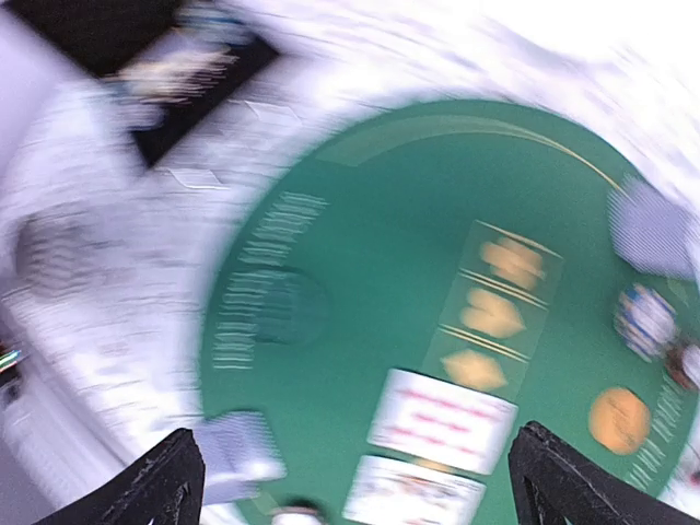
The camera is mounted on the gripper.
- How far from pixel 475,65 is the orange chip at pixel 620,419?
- 13.9 in.
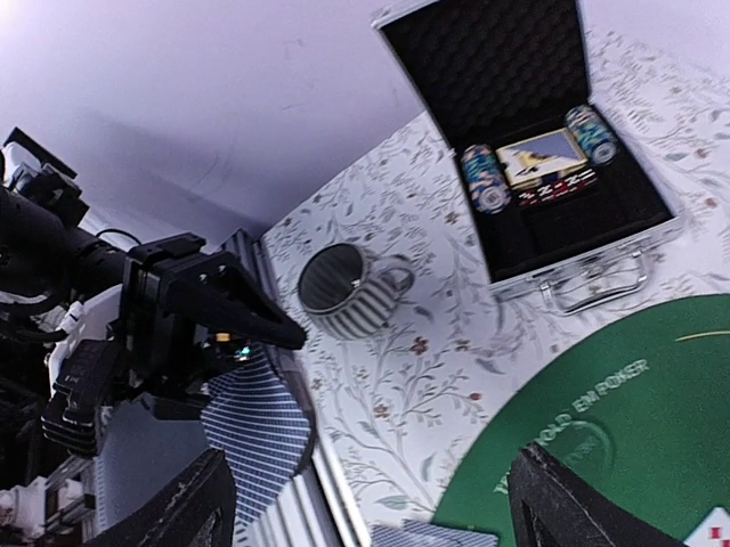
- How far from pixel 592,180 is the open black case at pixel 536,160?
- 2.7 in.
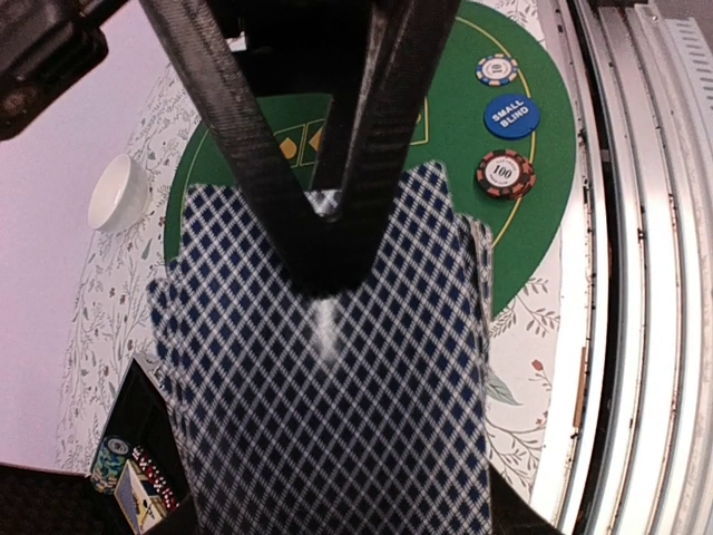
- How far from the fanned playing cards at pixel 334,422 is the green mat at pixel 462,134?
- 11.6 in.
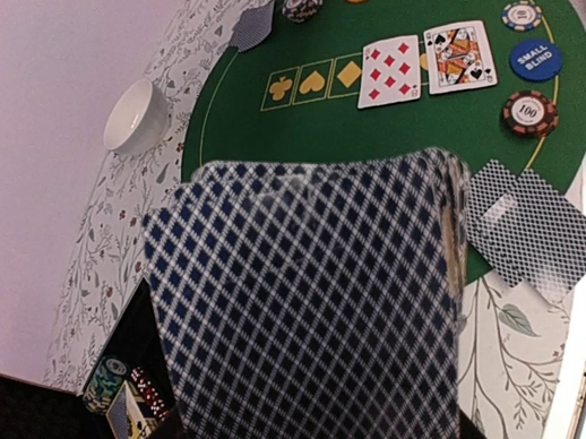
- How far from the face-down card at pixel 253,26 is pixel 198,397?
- 21.3 in.
